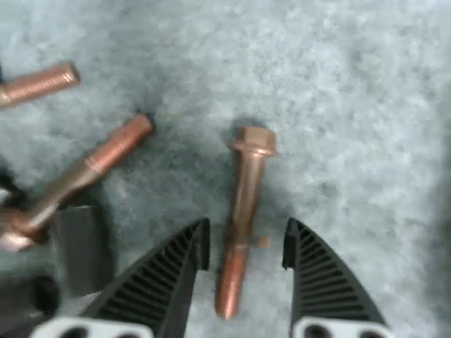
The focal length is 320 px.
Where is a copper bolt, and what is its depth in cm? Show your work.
Location: (246, 205)
Edge pixels: (215, 298), (259, 126)
Size in pixels = √((259 - 215)² + (298 - 126)²) = 178 px
Physical size ≈ 6.9 cm
Distance = focal length × physical size / size in pixels = 320 × 6.9 / 178 = 12.4 cm
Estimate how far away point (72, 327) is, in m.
0.069
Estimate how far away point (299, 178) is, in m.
0.125
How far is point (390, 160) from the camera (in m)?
0.123
